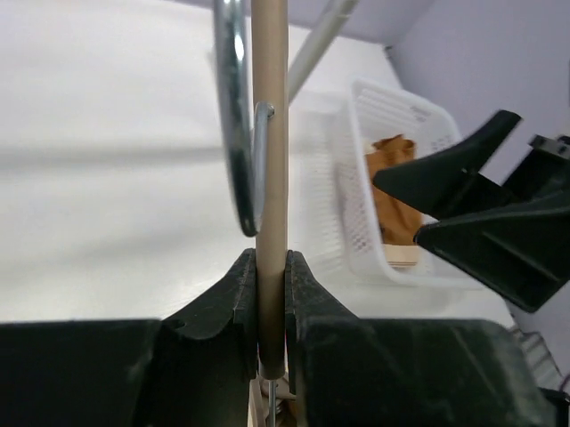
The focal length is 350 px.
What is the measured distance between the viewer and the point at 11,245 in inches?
13.33

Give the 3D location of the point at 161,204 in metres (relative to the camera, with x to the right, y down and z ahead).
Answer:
(-0.155, -0.018, 0.429)

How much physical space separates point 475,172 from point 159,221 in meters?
0.339

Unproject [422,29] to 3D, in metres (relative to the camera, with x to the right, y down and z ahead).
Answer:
(0.323, -0.452, 0.826)

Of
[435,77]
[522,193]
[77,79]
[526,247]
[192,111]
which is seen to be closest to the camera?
[526,247]

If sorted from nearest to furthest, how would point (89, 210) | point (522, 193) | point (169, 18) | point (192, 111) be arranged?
point (522, 193) < point (89, 210) < point (192, 111) < point (169, 18)

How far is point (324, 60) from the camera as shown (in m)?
0.714

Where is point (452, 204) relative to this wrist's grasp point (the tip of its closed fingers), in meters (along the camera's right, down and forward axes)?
(0.143, -0.028, 0.138)

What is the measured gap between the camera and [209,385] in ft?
0.188

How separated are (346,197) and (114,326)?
527 mm

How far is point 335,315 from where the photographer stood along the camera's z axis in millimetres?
80

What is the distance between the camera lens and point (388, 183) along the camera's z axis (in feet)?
0.905

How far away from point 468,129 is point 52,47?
30.50 inches

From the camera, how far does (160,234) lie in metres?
0.415

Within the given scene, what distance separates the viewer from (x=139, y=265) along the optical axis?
39.0cm

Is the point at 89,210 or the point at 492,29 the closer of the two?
the point at 89,210

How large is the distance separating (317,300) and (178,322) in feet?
0.116

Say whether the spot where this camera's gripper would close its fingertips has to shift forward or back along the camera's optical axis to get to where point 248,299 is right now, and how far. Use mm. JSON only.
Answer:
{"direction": "back", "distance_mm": 49}

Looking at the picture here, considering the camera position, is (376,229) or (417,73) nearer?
(376,229)

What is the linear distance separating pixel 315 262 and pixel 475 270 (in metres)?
0.320

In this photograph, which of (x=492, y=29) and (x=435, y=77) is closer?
(x=492, y=29)

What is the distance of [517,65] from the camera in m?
0.678

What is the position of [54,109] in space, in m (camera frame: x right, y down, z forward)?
(-0.276, -0.129, 0.409)

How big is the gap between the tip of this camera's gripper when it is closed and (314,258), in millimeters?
368

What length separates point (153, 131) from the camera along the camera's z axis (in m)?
0.462

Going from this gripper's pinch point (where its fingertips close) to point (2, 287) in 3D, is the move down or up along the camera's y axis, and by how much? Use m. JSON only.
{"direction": "down", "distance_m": 0.049}

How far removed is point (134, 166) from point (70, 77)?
14.0 centimetres
